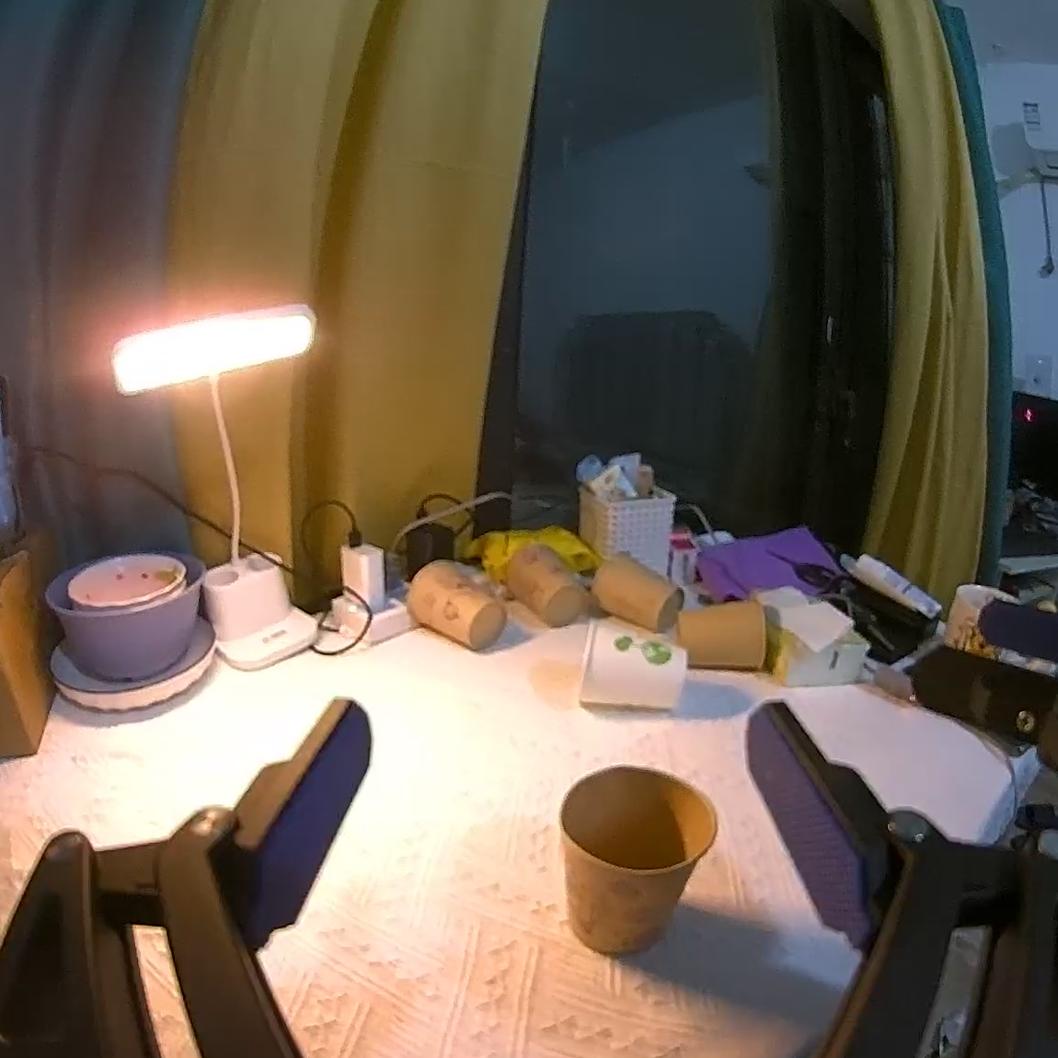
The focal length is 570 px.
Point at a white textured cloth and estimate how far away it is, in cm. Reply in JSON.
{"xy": [448, 1015], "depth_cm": 19.6}
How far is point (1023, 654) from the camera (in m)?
0.160
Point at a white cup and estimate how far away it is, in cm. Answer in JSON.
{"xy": [632, 666], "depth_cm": 43.5}
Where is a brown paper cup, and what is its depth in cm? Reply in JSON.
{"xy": [638, 828], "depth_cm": 26.9}
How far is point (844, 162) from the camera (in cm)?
92.6
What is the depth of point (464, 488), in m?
0.662
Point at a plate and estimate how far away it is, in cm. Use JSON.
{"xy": [86, 691], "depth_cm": 33.5}
